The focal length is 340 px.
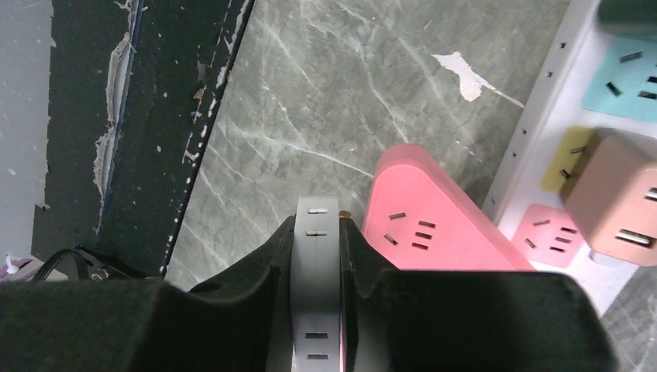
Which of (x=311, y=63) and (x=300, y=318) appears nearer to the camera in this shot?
(x=300, y=318)

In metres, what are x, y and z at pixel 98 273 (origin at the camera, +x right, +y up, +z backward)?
(-0.212, -0.080, -0.299)

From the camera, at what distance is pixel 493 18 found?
16.8 centimetres

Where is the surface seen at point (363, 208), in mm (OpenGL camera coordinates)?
(20, -16, -228)

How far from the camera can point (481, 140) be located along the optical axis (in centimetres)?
19.4

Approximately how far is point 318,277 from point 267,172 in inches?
5.37

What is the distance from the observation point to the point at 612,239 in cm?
12.6

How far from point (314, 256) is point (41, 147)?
27.0 centimetres

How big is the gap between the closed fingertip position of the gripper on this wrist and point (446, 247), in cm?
6.1

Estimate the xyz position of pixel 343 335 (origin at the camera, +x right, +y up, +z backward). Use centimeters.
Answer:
(0.3, -4.7, -10.4)

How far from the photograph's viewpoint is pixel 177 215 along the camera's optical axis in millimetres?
264

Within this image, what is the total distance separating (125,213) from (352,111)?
20.5 centimetres

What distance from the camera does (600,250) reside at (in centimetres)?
12.9

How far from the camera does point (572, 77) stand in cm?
14.5

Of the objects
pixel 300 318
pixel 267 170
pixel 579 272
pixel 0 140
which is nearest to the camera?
pixel 300 318

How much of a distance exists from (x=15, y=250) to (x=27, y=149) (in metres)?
0.124

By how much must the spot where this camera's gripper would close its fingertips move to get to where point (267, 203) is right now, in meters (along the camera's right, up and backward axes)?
(-0.042, 0.005, -0.093)

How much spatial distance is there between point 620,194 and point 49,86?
332 mm

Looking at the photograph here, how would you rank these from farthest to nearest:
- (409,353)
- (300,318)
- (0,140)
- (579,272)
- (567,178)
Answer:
(0,140) → (579,272) → (567,178) → (300,318) → (409,353)

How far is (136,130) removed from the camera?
0.779 ft

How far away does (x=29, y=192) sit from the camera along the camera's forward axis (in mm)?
282

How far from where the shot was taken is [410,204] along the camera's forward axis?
0.154m

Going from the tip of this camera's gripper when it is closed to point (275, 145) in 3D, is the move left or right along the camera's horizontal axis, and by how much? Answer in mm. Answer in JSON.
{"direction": "left", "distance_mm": 33}

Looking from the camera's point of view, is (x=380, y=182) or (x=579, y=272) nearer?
(x=380, y=182)

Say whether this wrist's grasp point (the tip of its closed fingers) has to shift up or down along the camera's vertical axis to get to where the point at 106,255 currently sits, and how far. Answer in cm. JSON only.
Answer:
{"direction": "down", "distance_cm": 4.4}

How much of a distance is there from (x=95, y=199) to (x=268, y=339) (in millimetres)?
258

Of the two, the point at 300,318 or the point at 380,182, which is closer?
the point at 300,318
